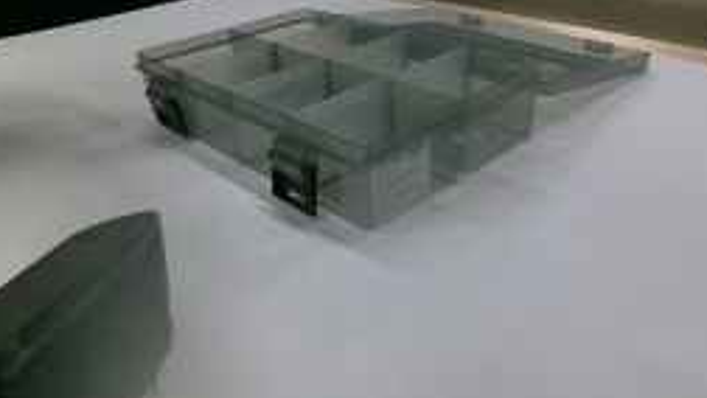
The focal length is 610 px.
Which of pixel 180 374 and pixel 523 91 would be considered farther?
pixel 523 91

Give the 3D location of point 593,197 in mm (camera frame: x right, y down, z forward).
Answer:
(107, -1, 265)

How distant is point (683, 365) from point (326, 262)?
0.427 feet

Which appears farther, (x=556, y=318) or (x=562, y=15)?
(x=562, y=15)

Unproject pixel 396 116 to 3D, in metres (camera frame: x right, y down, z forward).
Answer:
(0.022, -0.041, 0.298)

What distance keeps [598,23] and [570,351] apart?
1483 millimetres

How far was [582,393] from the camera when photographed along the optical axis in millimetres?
176

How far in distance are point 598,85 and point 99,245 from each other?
1.178ft

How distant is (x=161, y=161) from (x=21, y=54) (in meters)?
0.28

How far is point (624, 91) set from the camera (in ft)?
1.20

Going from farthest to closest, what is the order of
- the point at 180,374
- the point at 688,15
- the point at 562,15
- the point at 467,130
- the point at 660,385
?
the point at 562,15 → the point at 688,15 → the point at 467,130 → the point at 180,374 → the point at 660,385

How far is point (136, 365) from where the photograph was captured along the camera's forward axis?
0.08m

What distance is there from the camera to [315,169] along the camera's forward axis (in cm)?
25.5

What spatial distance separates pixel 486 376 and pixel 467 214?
0.09 metres

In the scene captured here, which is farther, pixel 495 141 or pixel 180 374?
pixel 495 141

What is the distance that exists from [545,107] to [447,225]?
13.6 centimetres

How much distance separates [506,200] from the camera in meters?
0.27

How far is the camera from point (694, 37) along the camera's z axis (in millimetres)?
1340

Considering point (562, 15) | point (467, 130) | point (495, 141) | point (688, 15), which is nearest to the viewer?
point (467, 130)

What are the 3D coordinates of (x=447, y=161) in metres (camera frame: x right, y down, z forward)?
(0.044, -0.017, 0.278)

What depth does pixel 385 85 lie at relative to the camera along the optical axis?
294 millimetres

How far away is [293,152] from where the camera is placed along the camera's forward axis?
258 millimetres

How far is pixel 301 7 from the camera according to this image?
597 millimetres
